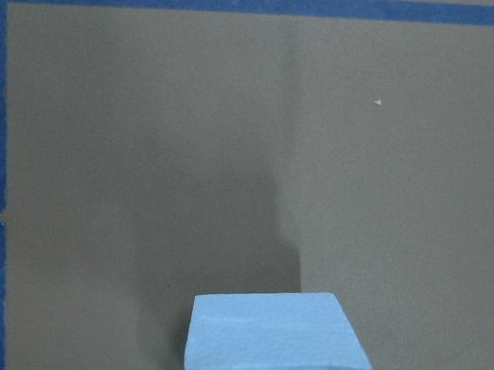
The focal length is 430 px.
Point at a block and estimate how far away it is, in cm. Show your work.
Location: (262, 350)
Endpoints: (186, 350), (362, 350)
Apparent size = 362 - 186 = 176 px
Physical size ≈ 5.6 cm
Distance = focal length * physical size / apparent size = 430 * 5.6 / 176 = 13.7 cm
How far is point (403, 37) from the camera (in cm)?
21.3
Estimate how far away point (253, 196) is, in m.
0.21
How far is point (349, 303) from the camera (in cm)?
22.0
